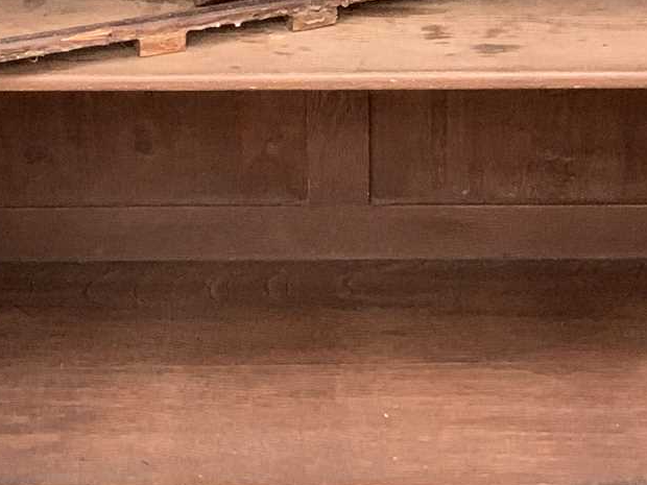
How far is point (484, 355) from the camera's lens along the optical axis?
1.72 metres

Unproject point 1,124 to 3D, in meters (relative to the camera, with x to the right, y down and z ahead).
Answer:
(-0.33, -0.12, 1.82)

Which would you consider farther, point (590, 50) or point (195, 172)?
point (195, 172)

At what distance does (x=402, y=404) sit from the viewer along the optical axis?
1655 millimetres

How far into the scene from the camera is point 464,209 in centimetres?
186

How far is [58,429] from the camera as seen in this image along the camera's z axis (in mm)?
1623

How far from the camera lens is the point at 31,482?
156 centimetres

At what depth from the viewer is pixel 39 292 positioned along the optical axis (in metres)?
1.83

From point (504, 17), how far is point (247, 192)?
1.59 feet

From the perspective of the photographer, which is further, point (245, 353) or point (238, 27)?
point (245, 353)

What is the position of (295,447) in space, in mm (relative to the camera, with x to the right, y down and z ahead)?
(-25, 185, 1601)

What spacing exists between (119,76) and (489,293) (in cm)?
58

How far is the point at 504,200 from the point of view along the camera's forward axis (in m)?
1.85

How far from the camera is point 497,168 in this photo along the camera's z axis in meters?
1.84

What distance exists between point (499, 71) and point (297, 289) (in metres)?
0.52

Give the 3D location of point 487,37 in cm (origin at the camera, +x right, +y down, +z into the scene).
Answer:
(13, -17, 142)

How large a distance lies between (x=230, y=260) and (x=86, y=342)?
0.21 meters

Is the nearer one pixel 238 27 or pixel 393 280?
pixel 238 27

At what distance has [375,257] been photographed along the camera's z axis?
1.88 metres

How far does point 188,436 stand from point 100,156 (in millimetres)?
361

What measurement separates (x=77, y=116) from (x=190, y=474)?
0.43 metres
